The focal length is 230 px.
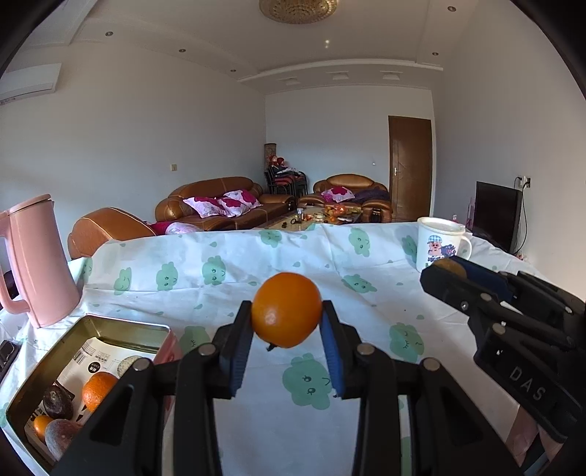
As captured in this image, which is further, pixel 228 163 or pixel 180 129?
pixel 228 163

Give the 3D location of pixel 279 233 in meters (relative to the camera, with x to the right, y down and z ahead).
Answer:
(-0.013, -0.032, 0.434)

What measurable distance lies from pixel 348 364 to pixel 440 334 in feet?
0.750

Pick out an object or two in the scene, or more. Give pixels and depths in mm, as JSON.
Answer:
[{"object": "tin", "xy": [124, 324], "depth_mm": 193}]

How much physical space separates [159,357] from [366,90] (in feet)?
16.206

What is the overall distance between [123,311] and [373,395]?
0.344m

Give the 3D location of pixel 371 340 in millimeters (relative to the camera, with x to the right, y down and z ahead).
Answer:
(96, 102, 227)

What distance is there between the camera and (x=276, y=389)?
6.92 inches

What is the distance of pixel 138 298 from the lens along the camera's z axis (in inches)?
12.36

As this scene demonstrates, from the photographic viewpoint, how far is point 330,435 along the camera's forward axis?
0.128 metres

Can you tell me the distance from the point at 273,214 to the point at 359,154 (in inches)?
89.80

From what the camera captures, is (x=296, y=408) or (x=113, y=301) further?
(x=113, y=301)

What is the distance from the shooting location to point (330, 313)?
10.4 centimetres

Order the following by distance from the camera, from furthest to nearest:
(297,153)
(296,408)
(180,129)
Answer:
1. (297,153)
2. (180,129)
3. (296,408)

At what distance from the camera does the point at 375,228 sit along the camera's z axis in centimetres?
45.5

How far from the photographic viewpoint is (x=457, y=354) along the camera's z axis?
17.7cm

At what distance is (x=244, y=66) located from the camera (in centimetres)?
278.2

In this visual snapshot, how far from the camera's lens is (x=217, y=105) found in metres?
3.050
